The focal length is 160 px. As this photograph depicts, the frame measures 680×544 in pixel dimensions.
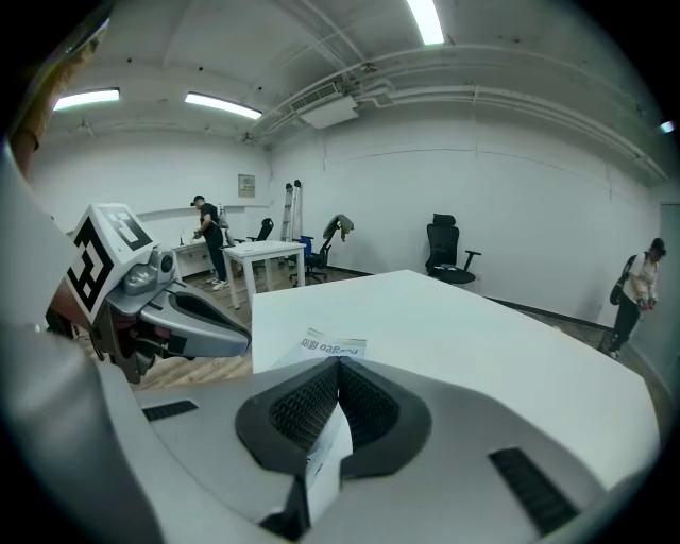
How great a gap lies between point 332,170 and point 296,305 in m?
3.16

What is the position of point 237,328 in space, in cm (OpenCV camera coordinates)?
(-10.6, 5.3, 14.5)

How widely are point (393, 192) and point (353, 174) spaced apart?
81.7cm

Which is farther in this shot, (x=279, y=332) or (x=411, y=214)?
(x=411, y=214)

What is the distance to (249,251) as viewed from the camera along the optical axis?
1.12 meters

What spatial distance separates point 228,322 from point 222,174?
4174 millimetres

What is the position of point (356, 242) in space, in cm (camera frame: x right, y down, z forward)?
(30.5, -63.3, 287.3)

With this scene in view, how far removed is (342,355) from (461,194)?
2.62 m

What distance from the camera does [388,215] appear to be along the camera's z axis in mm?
2432

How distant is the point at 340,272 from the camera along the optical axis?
319.6cm

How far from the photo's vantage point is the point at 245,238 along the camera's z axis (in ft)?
11.50

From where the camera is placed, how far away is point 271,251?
1.21m

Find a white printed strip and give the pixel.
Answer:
(325, 456)

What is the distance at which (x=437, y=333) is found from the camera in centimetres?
26.9

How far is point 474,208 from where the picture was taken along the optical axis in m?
1.72

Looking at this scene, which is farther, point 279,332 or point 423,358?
point 279,332

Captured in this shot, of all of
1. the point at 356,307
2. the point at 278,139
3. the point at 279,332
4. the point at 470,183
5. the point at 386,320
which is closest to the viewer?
the point at 279,332

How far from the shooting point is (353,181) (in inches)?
101.37
